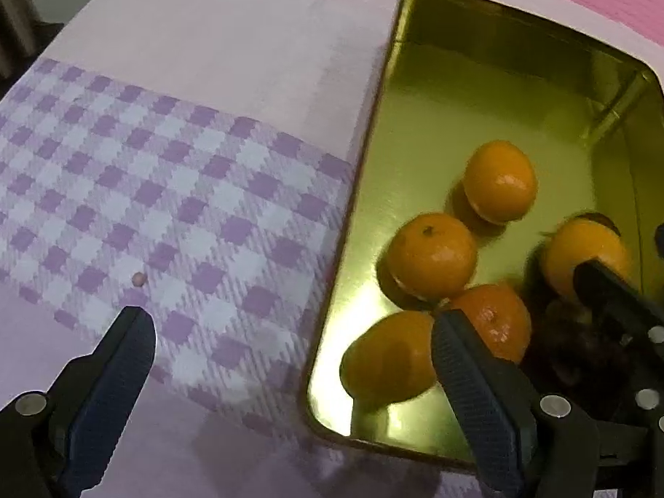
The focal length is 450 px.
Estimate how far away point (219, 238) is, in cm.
20.4
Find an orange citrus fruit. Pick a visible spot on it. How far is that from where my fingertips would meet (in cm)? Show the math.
Where the fingertips would meet: at (289, 310), depth ≈ 13.1 cm
Orange citrus fruit: at (432, 254), depth ≈ 17.0 cm
Forward = object depth - fingertip depth = 17.0 - 13.1 = 3.9 cm
Right of the fingertips ≈ 5.6 cm
Down from the fingertips ≈ -1.1 cm
Total distance = sqrt(forward^2 + right^2 + down^2) = sqrt(3.9^2 + 5.6^2 + (-1.1)^2) = 6.9 cm
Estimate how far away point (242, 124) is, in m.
0.235
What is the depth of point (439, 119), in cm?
23.8
